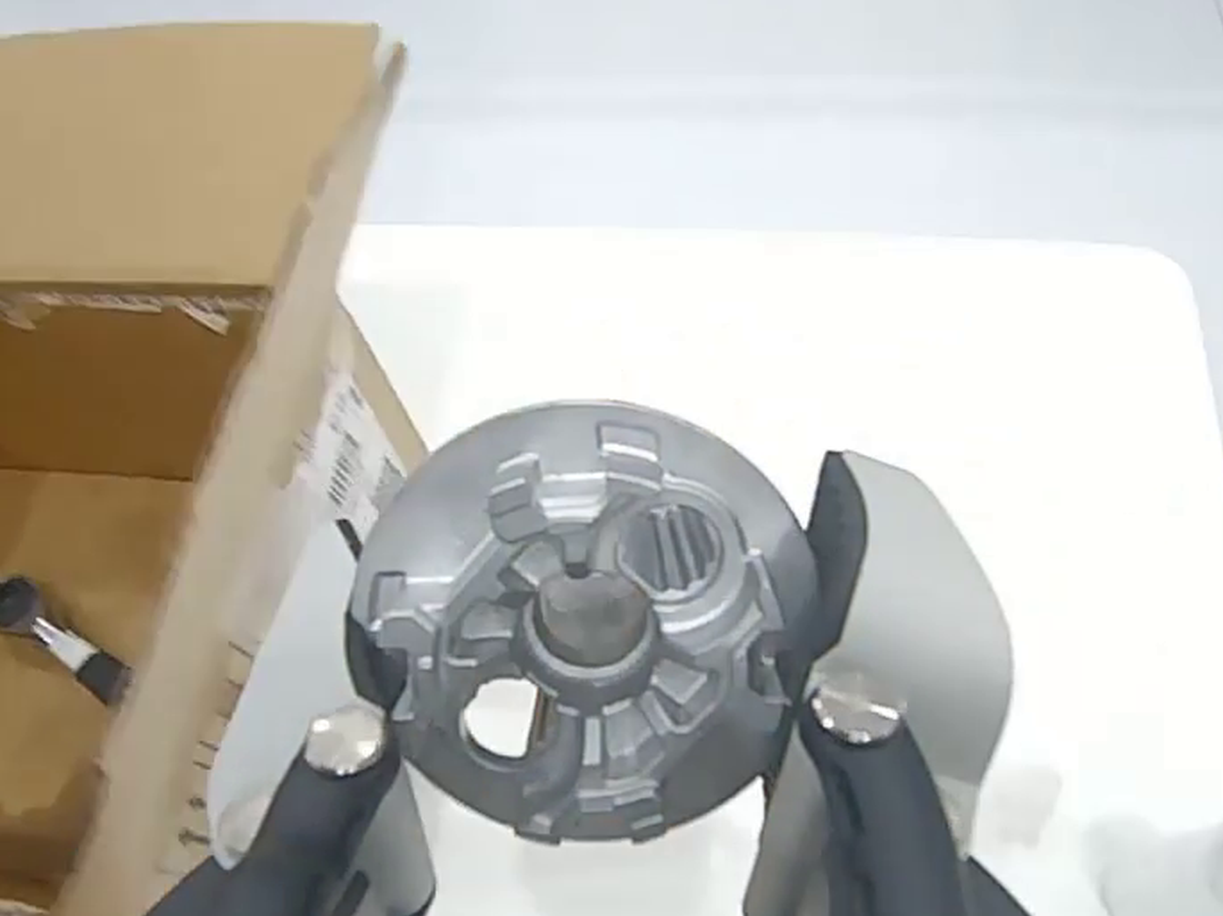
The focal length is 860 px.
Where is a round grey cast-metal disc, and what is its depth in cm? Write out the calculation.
Pixel: (599, 559)
Endpoints: (524, 832), (629, 406)
Span in pixels = sqrt((629 - 524)**2 + (832 - 406)**2) = 439 px
Physical span ~ 5.5 cm
Depth = focal length * physical span / span in pixels = 860 * 5.5 / 439 = 10.8 cm
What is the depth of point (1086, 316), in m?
0.464
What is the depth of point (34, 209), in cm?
35.6
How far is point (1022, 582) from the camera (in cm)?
40.4
